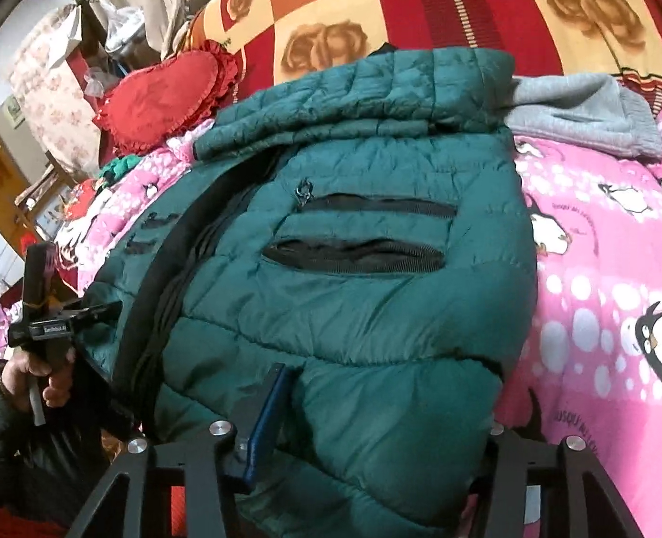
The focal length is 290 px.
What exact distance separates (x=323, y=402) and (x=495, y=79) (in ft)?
1.148

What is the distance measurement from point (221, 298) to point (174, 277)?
0.069 m

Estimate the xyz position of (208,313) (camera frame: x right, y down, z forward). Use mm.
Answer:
(-75, 26, 169)

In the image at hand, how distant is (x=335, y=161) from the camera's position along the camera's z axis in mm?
230

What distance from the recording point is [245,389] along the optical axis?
0.130 m

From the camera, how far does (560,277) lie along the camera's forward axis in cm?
12.7

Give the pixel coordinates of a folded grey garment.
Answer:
[586,114]

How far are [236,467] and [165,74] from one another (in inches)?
36.79

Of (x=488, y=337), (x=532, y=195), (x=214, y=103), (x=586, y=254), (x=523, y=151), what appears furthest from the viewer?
(x=214, y=103)

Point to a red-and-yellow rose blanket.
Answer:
(443,9)

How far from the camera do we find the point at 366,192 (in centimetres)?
18.7

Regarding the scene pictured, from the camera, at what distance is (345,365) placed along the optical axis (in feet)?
0.387

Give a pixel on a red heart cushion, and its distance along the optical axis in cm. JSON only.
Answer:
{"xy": [166, 100], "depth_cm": 61.5}

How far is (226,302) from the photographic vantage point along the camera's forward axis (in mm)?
168

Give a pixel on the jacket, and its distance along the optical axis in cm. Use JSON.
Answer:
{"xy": [357, 291], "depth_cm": 13.5}

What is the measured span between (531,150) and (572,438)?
0.920 ft

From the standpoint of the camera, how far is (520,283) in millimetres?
106

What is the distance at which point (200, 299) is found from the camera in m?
0.179

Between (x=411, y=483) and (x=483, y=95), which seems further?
(x=483, y=95)

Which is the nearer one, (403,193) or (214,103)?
(403,193)

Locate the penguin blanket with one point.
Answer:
(634, 291)

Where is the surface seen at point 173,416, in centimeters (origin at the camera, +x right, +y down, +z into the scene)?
(-9.5, 8.4, 14.0)
